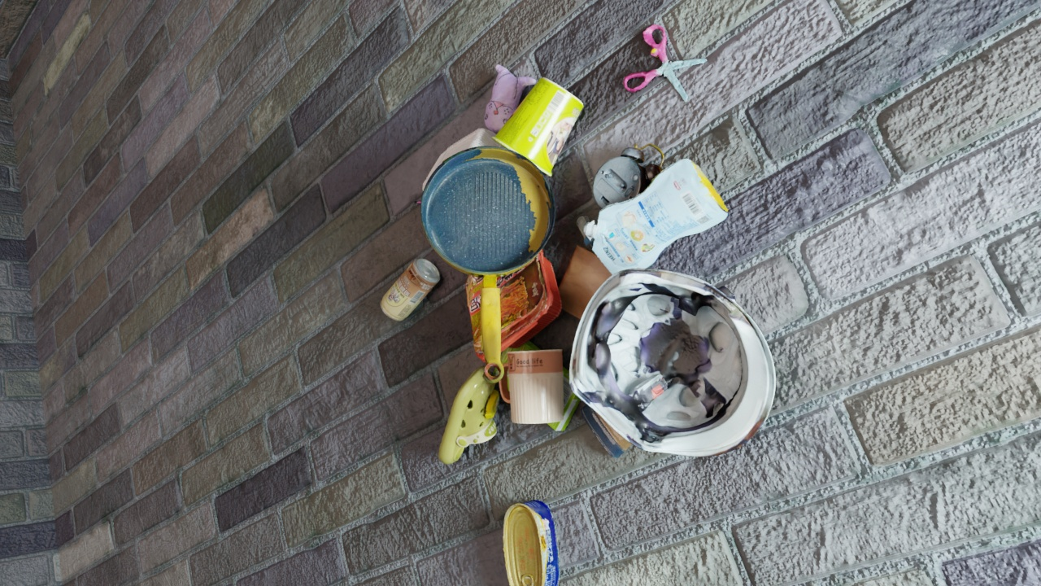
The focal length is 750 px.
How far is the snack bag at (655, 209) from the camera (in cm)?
104.0
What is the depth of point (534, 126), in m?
1.110
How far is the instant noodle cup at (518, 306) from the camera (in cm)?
116.4
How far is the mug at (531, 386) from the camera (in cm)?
112.3
